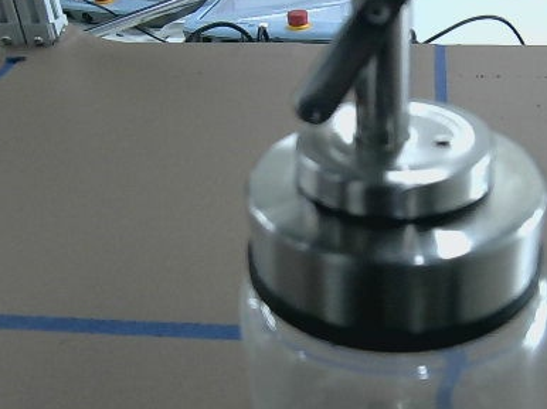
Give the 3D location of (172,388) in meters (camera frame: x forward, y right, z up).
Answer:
(0.292, -0.044, -0.081)

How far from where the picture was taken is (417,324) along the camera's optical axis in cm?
9.5

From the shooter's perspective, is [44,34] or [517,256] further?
[44,34]

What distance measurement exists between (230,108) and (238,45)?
144 millimetres

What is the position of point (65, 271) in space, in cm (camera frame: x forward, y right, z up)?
(37.1, -11.3, -3.7)

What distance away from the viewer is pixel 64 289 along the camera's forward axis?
0.358 metres

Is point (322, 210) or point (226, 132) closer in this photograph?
point (322, 210)

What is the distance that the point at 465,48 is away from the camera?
613mm

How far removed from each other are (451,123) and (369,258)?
31 mm

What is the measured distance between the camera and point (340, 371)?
0.102 meters

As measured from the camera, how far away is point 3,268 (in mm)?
378

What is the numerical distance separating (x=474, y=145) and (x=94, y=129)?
1.487 feet

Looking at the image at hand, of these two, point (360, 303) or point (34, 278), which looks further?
point (34, 278)

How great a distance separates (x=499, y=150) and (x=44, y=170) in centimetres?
40.8

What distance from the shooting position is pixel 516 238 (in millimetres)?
96

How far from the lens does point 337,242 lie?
95mm

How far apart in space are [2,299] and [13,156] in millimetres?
165

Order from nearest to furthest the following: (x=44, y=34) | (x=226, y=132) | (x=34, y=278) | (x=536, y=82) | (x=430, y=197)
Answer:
1. (x=430, y=197)
2. (x=34, y=278)
3. (x=226, y=132)
4. (x=536, y=82)
5. (x=44, y=34)

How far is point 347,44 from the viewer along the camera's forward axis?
3.73 inches

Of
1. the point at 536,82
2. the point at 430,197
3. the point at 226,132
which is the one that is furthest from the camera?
the point at 536,82

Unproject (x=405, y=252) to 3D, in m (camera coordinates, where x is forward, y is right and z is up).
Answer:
(0.092, 0.019, -0.007)

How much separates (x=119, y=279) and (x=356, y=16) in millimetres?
292

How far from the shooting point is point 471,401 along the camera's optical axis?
0.107 m
